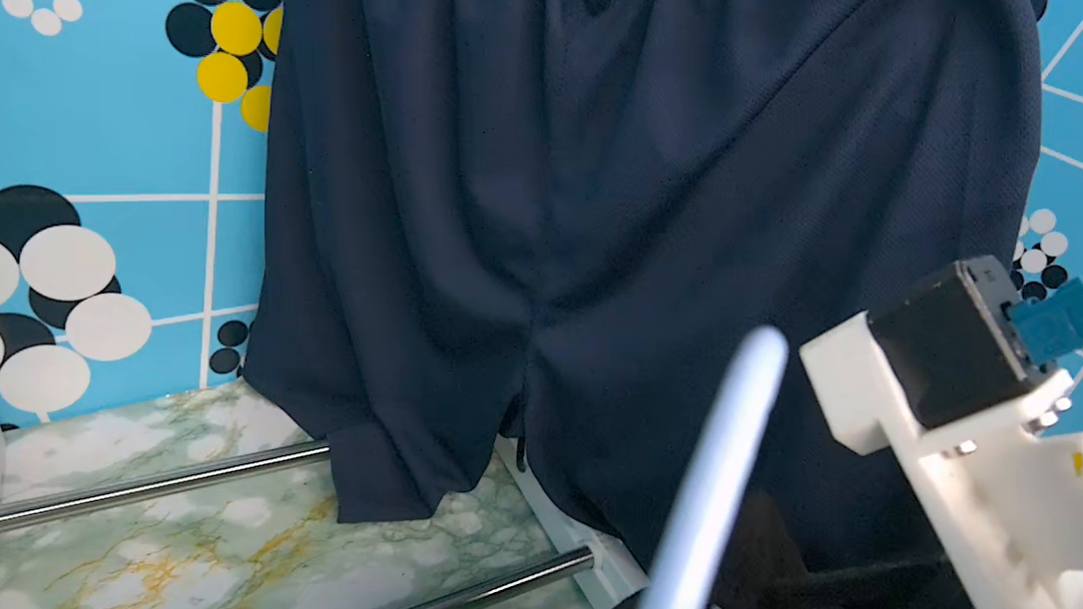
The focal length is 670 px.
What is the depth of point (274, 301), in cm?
53.7
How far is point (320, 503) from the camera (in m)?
0.527
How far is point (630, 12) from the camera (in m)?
0.322
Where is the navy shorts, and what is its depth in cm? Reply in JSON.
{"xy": [657, 108], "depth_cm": 31.9}
